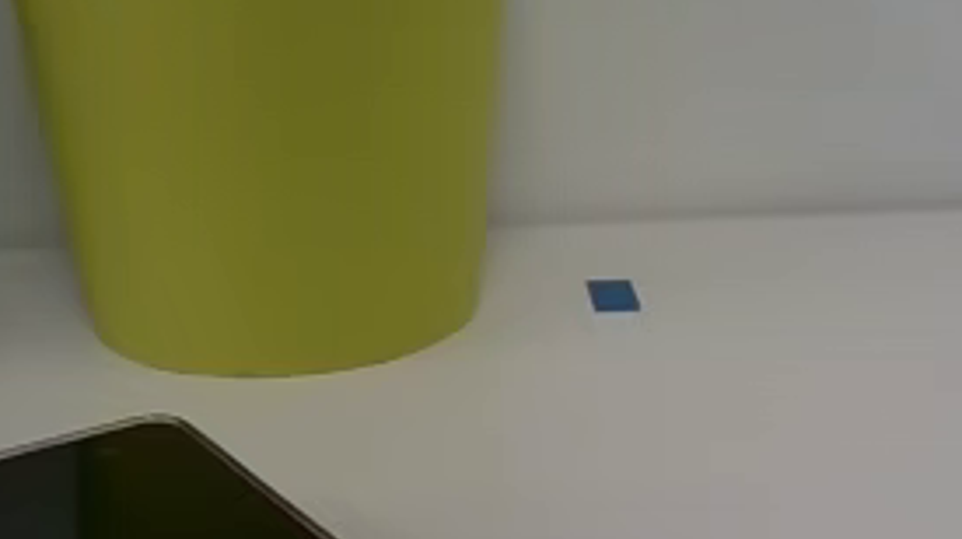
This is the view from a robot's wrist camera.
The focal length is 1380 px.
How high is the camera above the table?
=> about 19.5 centimetres
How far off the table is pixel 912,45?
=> about 7.9 centimetres
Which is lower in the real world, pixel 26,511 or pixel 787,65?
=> pixel 26,511
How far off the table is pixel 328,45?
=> about 11.7 centimetres
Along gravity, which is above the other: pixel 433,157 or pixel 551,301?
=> pixel 433,157
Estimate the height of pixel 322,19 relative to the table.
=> about 12.6 centimetres
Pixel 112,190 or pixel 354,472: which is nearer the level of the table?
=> pixel 354,472
